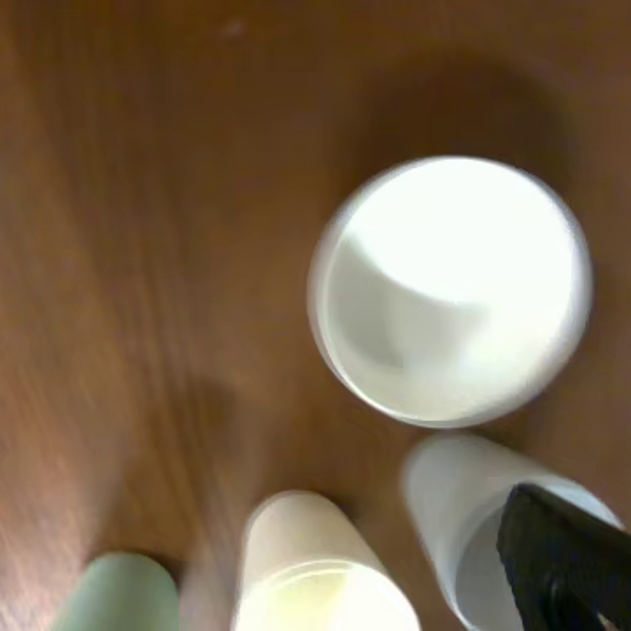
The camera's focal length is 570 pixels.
Prompt: Compared with the left side of the image, does the right side show less or more of the white bowl seen at [451, 279]? Format: JSON
Response: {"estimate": "more"}

Prompt: After the wrist spins the camera 360 degrees about its viewing axis, where does the white bowl seen at [451, 279] appear, left or right? Format: JSON
Response: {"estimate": "right"}

